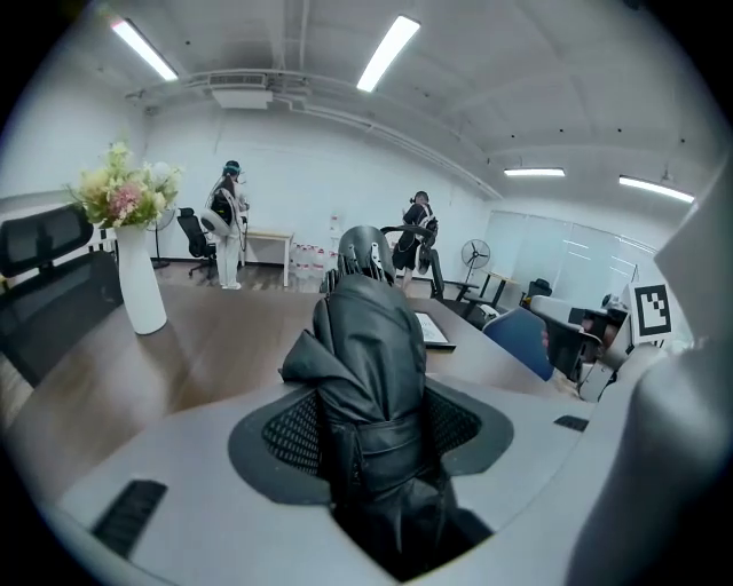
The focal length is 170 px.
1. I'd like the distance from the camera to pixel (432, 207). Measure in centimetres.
About 349 cm
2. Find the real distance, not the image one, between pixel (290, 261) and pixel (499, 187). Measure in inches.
About 217 in
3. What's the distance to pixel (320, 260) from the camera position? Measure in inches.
About 111 in
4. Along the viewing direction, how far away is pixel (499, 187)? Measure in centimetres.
About 360 cm
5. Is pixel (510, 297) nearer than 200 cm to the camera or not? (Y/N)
N
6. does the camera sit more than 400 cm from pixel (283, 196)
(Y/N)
N
